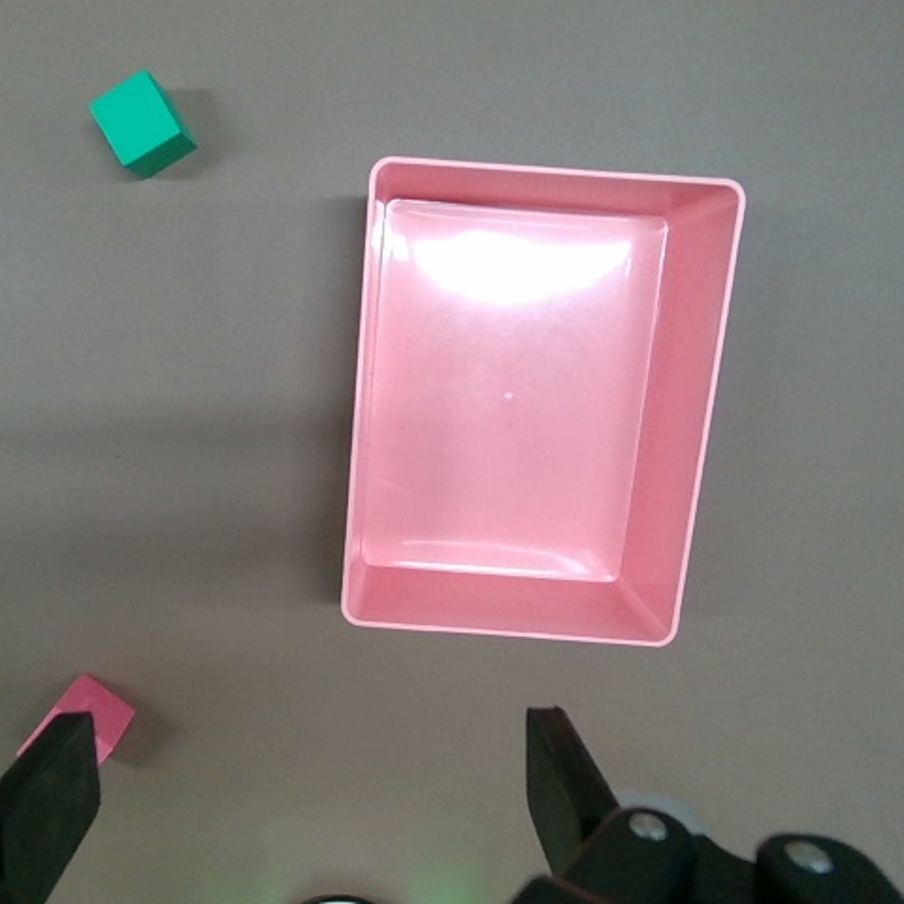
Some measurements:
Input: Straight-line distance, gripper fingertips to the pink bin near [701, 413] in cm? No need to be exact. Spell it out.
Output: Forty-three centimetres
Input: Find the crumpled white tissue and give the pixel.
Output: Not found
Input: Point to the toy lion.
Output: No toy lion visible
